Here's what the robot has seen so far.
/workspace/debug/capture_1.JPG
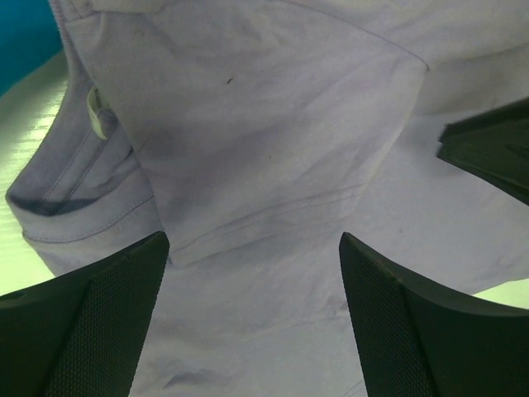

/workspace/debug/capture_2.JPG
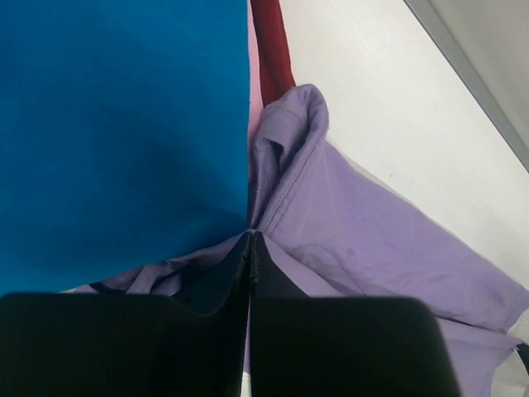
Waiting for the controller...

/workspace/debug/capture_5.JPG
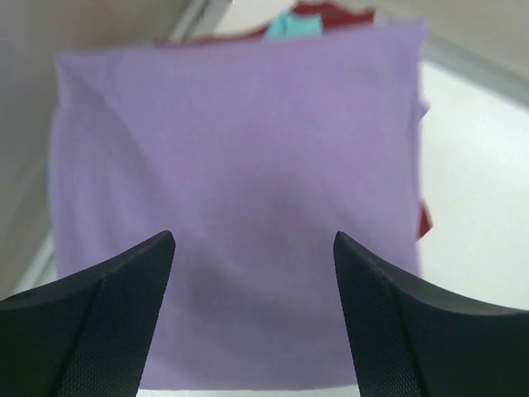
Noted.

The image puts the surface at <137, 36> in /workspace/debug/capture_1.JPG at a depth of 114 mm.
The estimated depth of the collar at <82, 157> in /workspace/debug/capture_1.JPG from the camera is 171 mm.
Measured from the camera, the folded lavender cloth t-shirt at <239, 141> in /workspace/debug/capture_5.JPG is 200 mm away.
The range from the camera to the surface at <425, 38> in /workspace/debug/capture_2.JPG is 320 mm.
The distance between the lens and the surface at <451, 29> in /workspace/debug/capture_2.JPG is 336 mm.
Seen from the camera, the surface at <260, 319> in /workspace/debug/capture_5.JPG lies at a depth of 189 mm.
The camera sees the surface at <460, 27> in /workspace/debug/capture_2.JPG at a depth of 339 mm.
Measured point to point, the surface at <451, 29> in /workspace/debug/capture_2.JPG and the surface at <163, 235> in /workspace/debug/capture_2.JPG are 362 mm apart.
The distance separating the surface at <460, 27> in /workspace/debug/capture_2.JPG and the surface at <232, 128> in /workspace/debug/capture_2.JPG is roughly 330 mm.
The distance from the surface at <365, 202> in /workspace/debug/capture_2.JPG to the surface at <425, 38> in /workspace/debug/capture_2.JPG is 178 mm.
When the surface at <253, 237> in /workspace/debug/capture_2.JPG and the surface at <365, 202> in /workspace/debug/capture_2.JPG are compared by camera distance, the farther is the surface at <365, 202> in /workspace/debug/capture_2.JPG.
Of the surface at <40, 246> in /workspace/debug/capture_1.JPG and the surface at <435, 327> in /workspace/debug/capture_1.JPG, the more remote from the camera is the surface at <40, 246> in /workspace/debug/capture_1.JPG.
